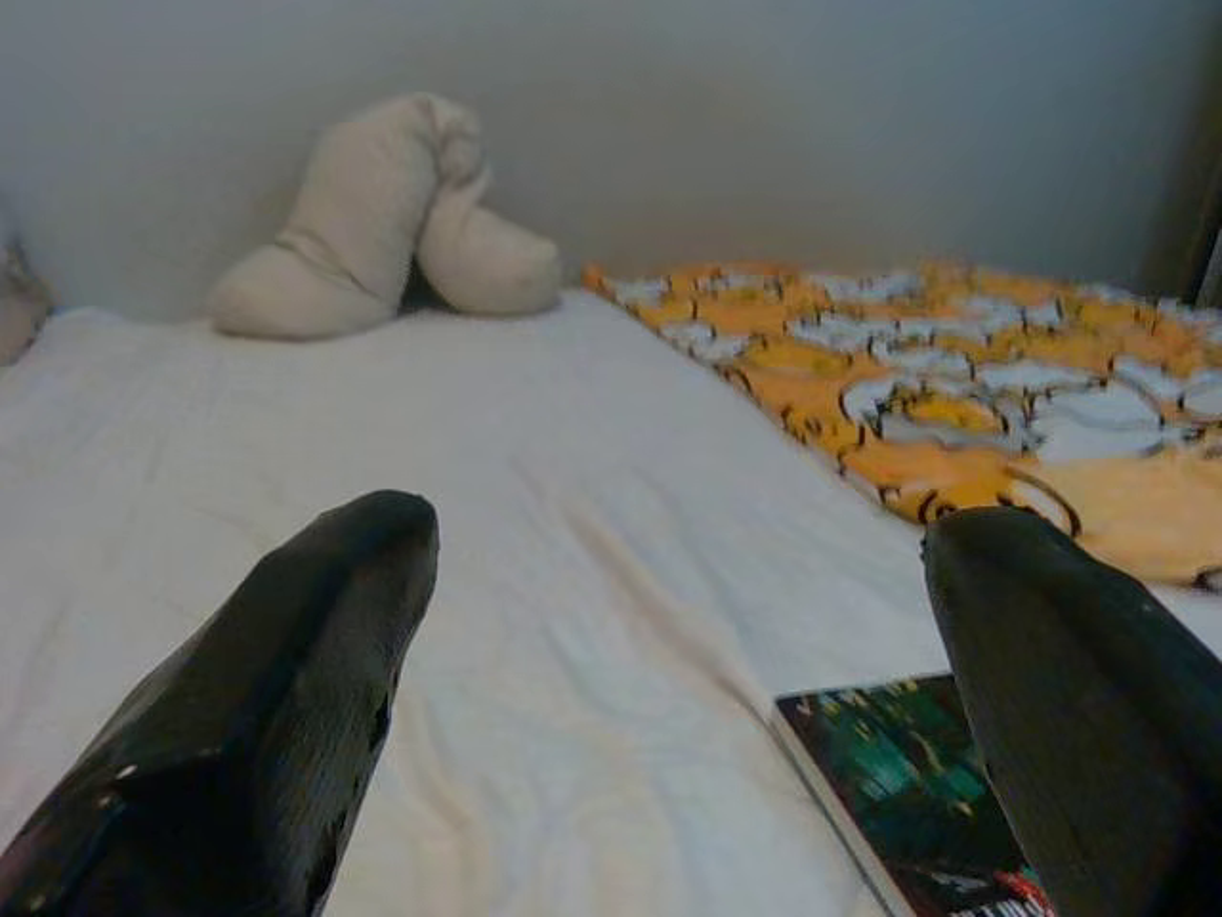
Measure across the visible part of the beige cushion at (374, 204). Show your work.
Real size ≈ 26.9 cm
Edges: (363, 110), (388, 319)
Apparent size = √((388 - 363)² + (319 - 110)²) = 210 px
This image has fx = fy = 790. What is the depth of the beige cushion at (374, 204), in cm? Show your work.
Distance from the camera = focal length × real size / apparent size = 790 × 26.9 / 210 = 101.2 cm
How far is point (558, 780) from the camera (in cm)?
34.6
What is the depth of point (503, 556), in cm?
51.8
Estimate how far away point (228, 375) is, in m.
0.84
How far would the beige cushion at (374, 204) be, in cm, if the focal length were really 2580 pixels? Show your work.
Distance from the camera = focal length × real size / apparent size = 2580 × 26.9 / 210 = 330.5 cm
